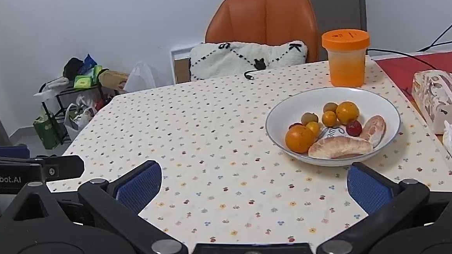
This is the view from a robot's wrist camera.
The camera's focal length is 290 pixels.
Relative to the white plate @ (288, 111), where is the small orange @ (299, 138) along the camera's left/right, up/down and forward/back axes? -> right 0 inches / down 1 inch / back 4 inches
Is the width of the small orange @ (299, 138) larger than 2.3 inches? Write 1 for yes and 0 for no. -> 0
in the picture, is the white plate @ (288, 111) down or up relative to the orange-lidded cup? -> down
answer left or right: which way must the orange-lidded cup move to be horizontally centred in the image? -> left
